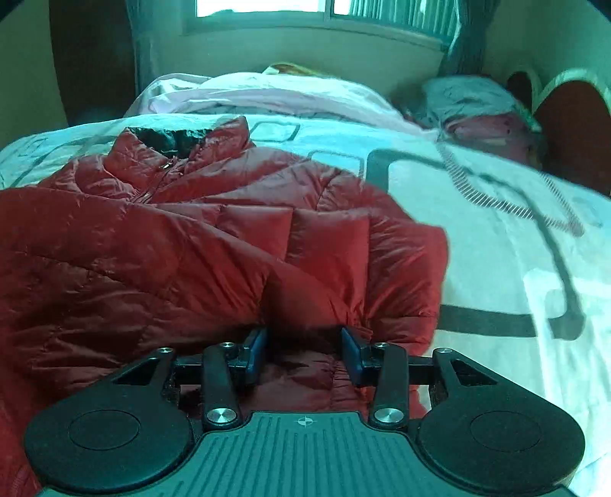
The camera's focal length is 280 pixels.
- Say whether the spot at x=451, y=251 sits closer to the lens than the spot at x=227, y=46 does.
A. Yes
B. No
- A.
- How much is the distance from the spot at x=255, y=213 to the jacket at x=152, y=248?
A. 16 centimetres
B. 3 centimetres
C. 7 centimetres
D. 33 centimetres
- C.
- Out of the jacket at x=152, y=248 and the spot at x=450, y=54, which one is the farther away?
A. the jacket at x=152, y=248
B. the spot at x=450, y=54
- B.
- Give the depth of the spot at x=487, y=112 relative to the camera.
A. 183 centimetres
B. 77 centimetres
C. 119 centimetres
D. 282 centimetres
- B.
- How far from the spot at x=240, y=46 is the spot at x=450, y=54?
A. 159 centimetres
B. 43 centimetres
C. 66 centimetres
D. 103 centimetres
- D.
